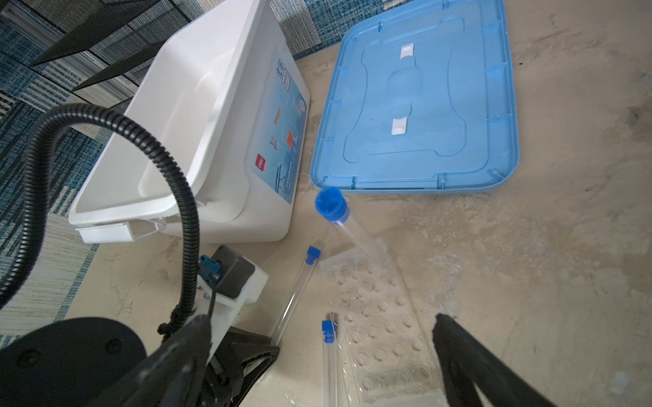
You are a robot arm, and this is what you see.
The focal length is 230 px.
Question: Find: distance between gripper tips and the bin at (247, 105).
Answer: Around 0.235 metres to the bin at (247, 105).

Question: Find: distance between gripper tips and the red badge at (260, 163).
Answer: Around 0.214 metres to the red badge at (260, 163).

